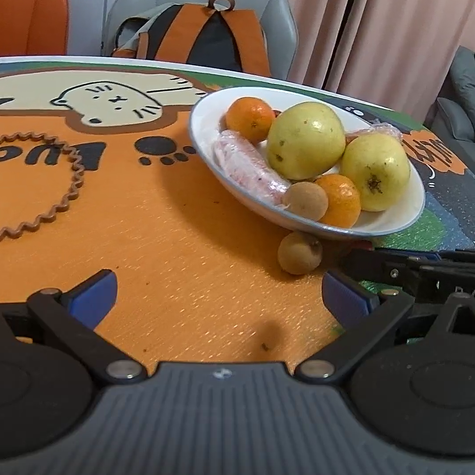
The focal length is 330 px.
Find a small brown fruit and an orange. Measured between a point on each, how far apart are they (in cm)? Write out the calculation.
Small brown fruit: at (299, 250), depth ~ 18.7 cm
Orange: at (343, 212), depth ~ 20.5 cm
Difference across the image ~ 4.0 cm
Depth difference = 20.5 - 18.7 = 1.8 cm
Total distance = sqrt(difference across the image**2 + depth difference**2) = sqrt(4.0**2 + 1.8**2) = 4.4 cm
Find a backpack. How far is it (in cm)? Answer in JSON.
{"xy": [205, 36], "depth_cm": 66.6}
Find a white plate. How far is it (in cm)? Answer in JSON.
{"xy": [208, 111], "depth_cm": 27.0}
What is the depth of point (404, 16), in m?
1.34
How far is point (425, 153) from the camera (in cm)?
40.6
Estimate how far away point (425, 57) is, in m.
1.51
